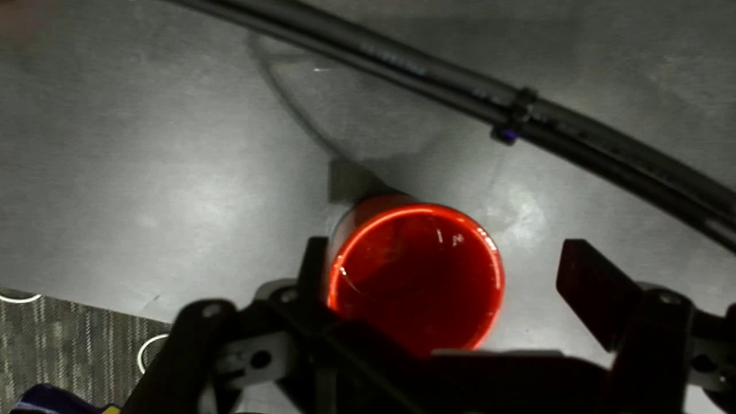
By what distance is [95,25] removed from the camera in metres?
0.249

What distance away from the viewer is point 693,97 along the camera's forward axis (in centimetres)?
29.9

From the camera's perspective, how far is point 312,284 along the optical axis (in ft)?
0.402

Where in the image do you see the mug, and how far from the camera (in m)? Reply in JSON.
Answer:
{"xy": [420, 282], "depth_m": 0.289}

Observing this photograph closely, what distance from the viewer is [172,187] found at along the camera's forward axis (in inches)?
10.60

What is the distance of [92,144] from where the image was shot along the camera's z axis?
0.851 ft

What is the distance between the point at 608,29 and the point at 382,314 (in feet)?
0.795

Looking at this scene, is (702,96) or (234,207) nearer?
(234,207)

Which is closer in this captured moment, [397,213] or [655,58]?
[397,213]

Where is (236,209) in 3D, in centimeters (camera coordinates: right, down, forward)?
(-8.8, 0.0, 27.6)

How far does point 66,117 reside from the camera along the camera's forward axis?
0.255 meters

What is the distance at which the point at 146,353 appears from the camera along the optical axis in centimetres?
119.8

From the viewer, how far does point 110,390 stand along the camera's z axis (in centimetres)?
120.3

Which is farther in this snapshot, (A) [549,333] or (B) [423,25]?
(A) [549,333]

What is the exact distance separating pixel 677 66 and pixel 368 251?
0.819 ft

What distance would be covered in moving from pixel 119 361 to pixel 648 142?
1.358 metres

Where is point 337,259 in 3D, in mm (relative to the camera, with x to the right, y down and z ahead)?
(-16, 25, 203)

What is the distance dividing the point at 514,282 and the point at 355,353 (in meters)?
0.249
